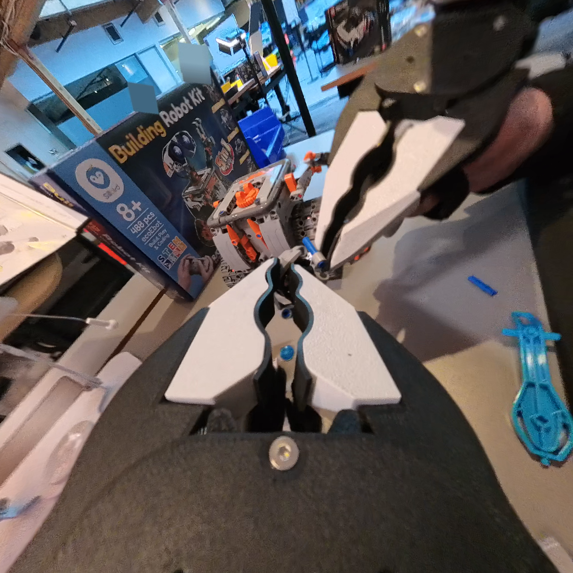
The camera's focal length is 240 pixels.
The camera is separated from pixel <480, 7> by 12.6 cm.
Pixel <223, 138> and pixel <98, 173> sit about 22.8 cm from each other.
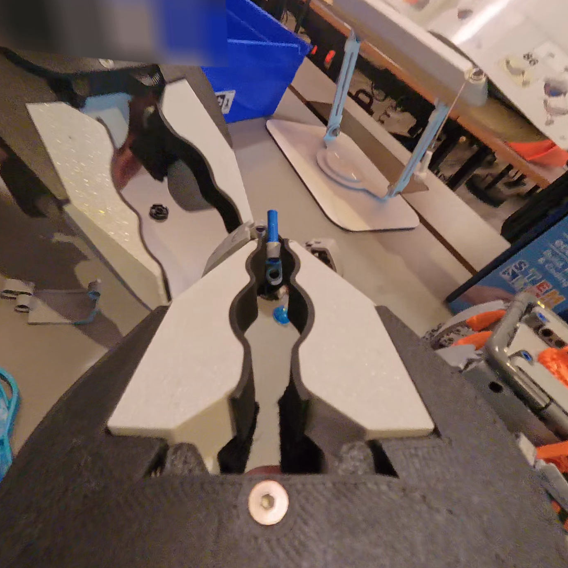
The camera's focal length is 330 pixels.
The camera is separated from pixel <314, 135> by 50.4 cm.
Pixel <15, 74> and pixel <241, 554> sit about 17.0 cm from each other.
